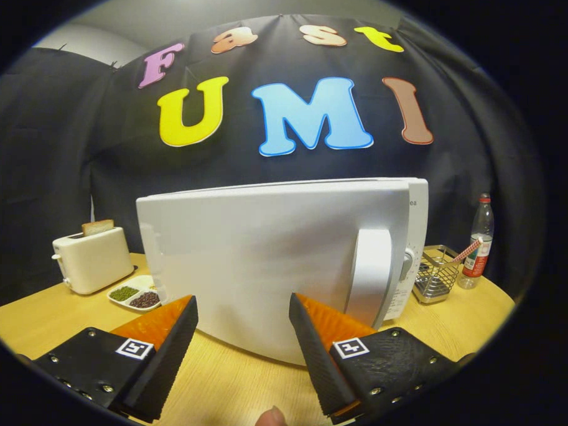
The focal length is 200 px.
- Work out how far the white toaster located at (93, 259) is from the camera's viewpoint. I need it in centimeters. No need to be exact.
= 32
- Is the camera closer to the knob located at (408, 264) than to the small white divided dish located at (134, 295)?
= Yes
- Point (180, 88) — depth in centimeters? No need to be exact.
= 59
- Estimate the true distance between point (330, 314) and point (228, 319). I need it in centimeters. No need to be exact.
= 14
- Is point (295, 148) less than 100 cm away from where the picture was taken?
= Yes
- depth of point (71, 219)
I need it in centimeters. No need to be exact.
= 52
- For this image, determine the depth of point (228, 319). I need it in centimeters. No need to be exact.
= 19
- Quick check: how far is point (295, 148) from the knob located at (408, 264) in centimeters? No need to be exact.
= 47
